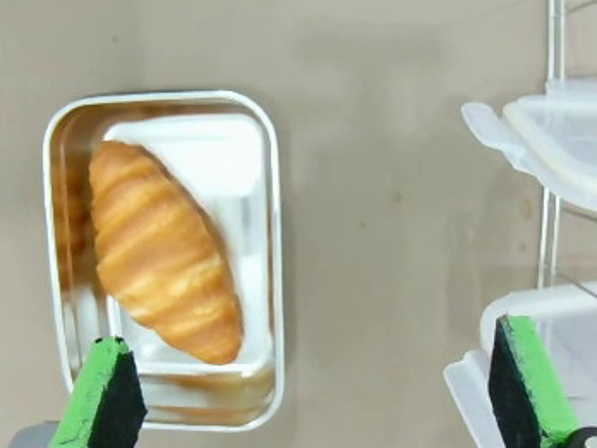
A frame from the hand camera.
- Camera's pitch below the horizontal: 79 degrees
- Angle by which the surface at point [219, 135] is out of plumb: 88 degrees
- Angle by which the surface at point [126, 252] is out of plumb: 74 degrees
